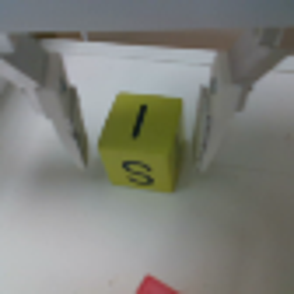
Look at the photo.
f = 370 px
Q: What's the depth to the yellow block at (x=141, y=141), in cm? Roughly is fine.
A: ~17 centimetres
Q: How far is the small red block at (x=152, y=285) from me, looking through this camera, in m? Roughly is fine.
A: ~0.13 metres
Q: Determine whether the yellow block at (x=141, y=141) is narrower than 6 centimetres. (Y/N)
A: Y
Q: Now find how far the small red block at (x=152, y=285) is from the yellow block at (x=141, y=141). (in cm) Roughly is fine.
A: ~6 centimetres
